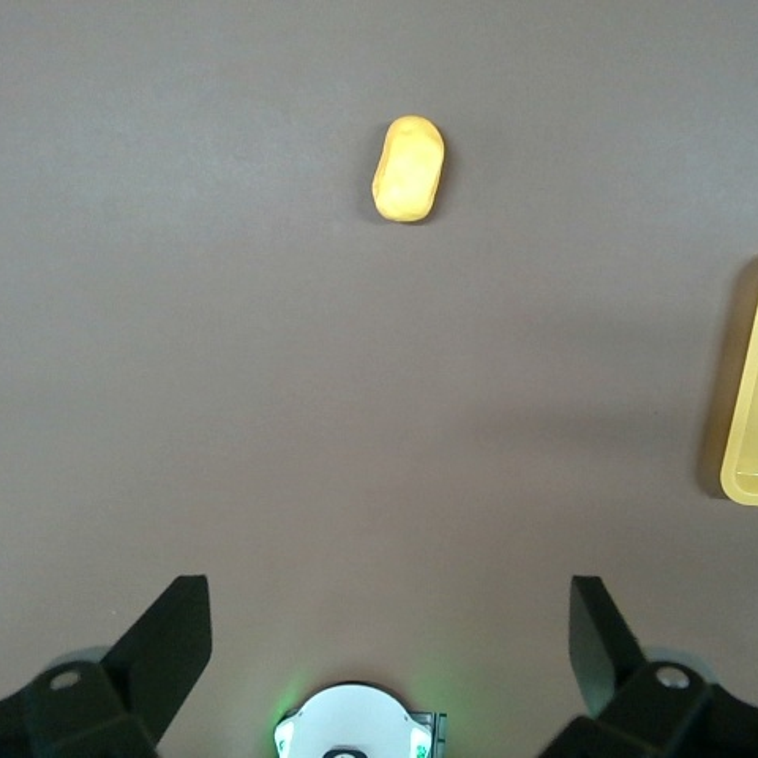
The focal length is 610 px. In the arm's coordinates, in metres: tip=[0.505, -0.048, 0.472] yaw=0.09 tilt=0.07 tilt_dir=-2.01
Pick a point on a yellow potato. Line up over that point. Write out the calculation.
Yellow potato: pixel (405, 182)
Where the gripper would land: (436, 377)
Error right in the image ≈ -0.023 m
Error up in the image ≈ 0.183 m
Image right, in the arm's axes = (cos(yaw), sin(yaw)) = (cos(0.09), sin(0.09)) = (0.996, 0.090)
Image up, in the arm's axes = (-sin(yaw), cos(yaw)) = (-0.090, 0.996)
Move = error right · image right + error up · image up = -0.023 · (0.996, 0.090) + 0.183 · (-0.090, 0.996) = (-0.039, 0.180) m
Goal = tip + move = (0.505, -0.048) + (-0.039, 0.180) = (0.466, 0.132) m
Length of the move = √((-0.039)² + 0.180²) = 0.184 m
Lined up to begin with (within 0.02 m)? 0.184 ≥ 0.02, so no
